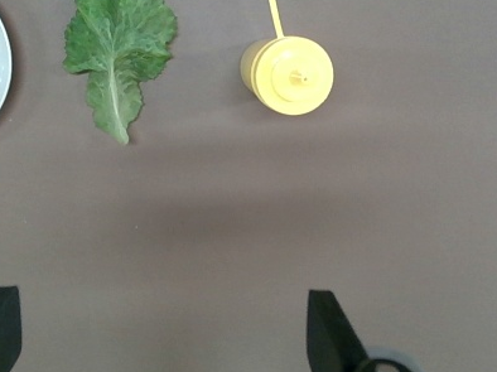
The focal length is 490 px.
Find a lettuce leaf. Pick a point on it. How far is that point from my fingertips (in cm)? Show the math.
Where the fingertips would meet: at (169, 302), depth ≈ 16.4 cm
Lettuce leaf: at (120, 30), depth ≈ 52.4 cm
Ahead = object depth - fingertip depth = 52.4 - 16.4 = 36.0 cm
Right of the fingertips ≈ -7.6 cm
Down from the fingertips ≈ -16.0 cm
Distance = sqrt(ahead^2 + right^2 + down^2) = sqrt(36.0^2 + (-7.6)^2 + (-16.0)^2) = 40.1 cm
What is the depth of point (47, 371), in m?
0.606
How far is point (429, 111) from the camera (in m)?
0.551
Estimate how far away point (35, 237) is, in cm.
57.8
